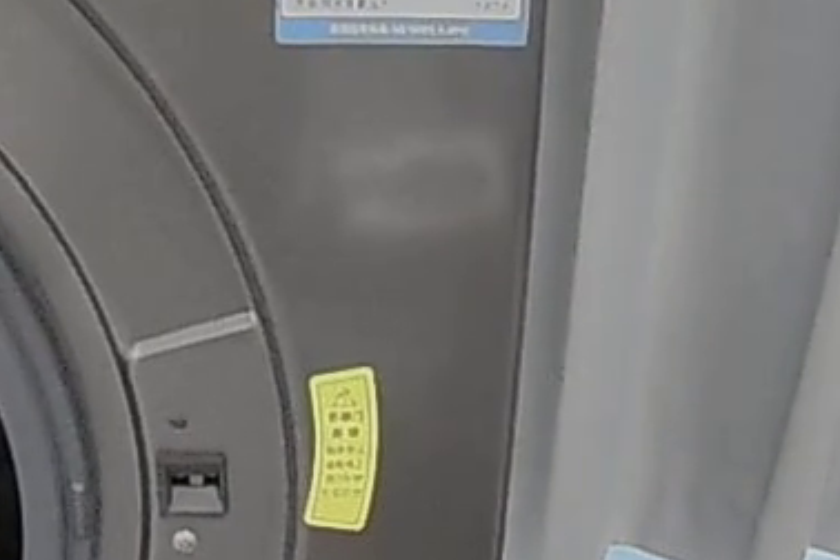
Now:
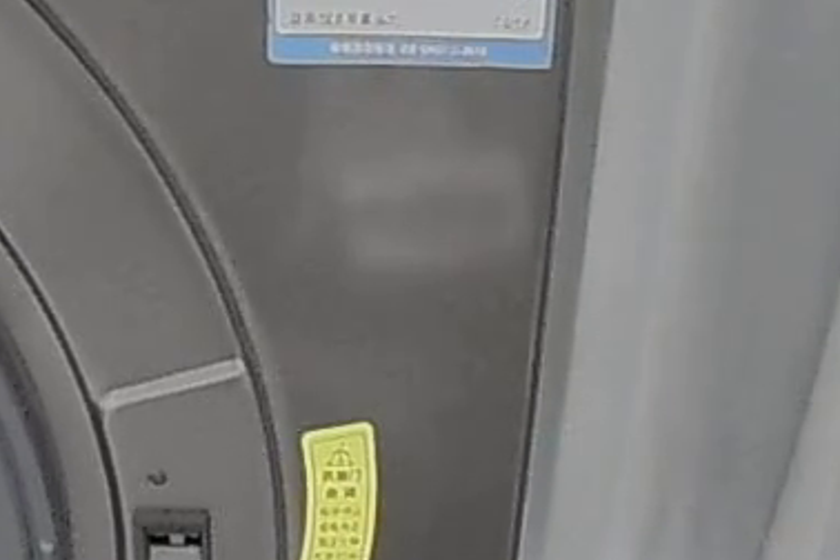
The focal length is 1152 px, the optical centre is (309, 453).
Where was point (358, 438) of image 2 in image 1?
[360, 381]
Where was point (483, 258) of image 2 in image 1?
[469, 224]
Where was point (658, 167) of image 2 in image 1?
[650, 153]
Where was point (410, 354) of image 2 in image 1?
[404, 312]
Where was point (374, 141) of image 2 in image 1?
[368, 116]
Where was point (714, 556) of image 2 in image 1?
[710, 533]
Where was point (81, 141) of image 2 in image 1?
[107, 116]
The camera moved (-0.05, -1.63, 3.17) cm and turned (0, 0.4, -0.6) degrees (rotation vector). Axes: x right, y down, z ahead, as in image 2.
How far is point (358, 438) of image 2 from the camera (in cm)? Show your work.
In image 1: (360, 381)
Lens distortion: small
With the camera's turn undone = (360, 381) rotated by (0, -0.4, 0.6) degrees = (353, 382)
Shift in y = 382 - 438 = -56 px
Pixels from centre = 382 - 453 = -71 px
Depth = (focal length × move down - pixels from centre × move ahead) / shift = (1152 × (-1.63) - (-71) × 3.17) / (-56) = (-1877.76 - (-225.07)) / (-56) = -1652.69 / (-56) = 29.5 cm
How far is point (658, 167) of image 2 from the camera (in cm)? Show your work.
In image 1: (650, 153)
Lens distortion: too large to triangulate
Depth by eye ≈ 87.0 cm
